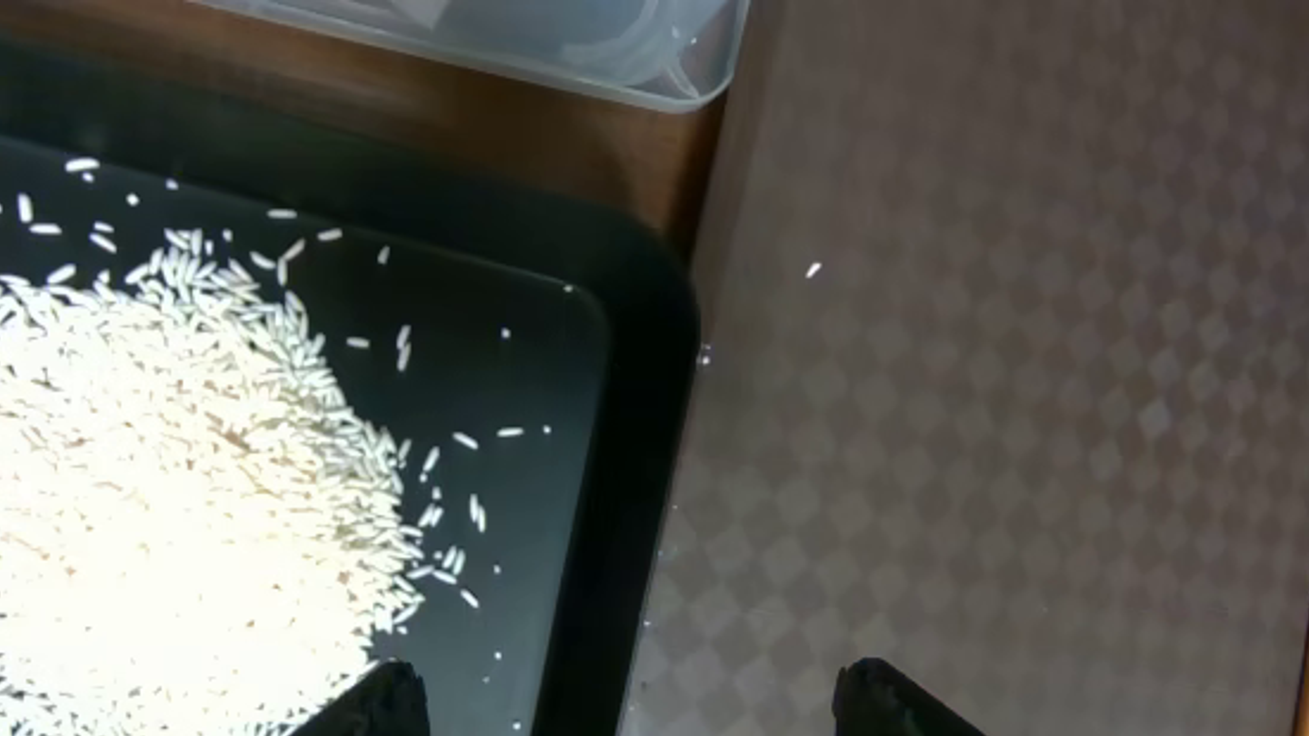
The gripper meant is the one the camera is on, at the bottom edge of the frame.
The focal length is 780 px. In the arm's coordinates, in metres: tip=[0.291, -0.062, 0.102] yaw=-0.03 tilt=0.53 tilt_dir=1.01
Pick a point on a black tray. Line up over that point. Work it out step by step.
Black tray: at (516, 259)
Spot straight below the gripper: (499, 556)
Offset right in the image ≈ 0.004 m
Offset up in the image ≈ 0.076 m
Image right, in the arm's axes = (cos(yaw), sin(yaw)) = (cos(-0.03), sin(-0.03)) = (1.000, -0.030)
Image up, in the arm's axes = (-sin(yaw), cos(yaw)) = (0.030, 1.000)
Move = offset right × image right + offset up × image up = 0.004 × (1.000, -0.030) + 0.076 × (0.030, 1.000) = (0.006, 0.076) m
Target = tip + move = (0.291, -0.062) + (0.006, 0.076) = (0.297, 0.014) m
Distance to move = √(0.006² + 0.076²) = 0.076 m
Lined up before the move (within 0.02 m)? 0.076 ≥ 0.02, so no
